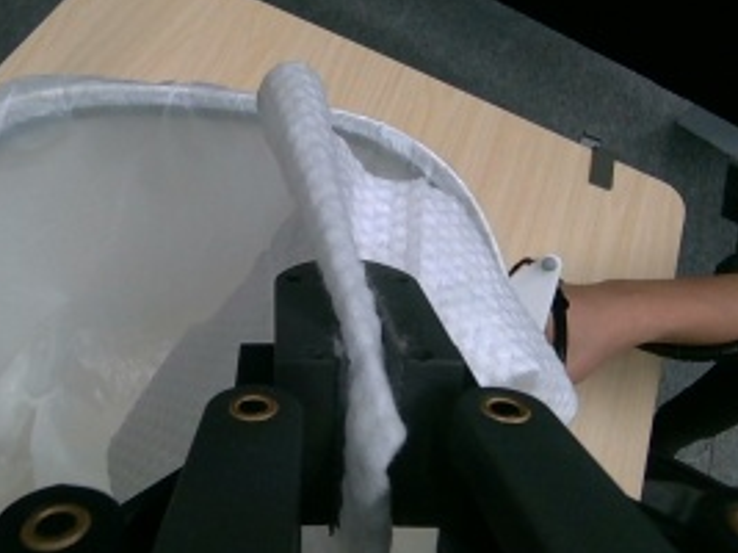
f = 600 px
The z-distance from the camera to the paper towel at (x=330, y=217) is 0.099m.
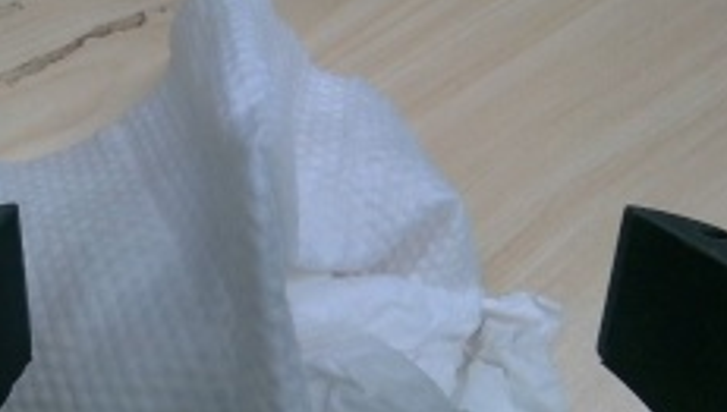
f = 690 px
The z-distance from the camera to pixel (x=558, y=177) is 0.206m.
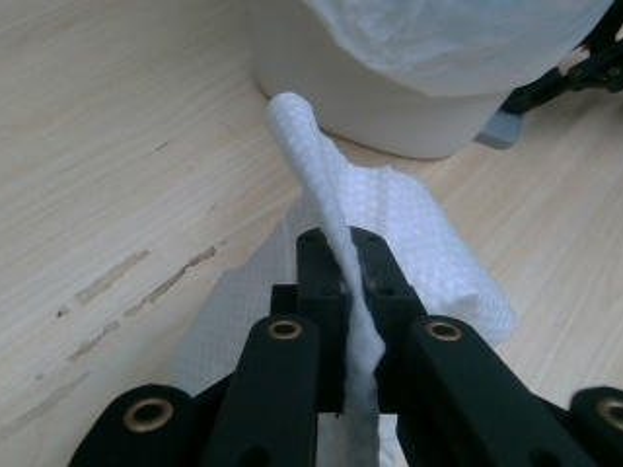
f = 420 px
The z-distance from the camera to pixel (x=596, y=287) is 0.278m.
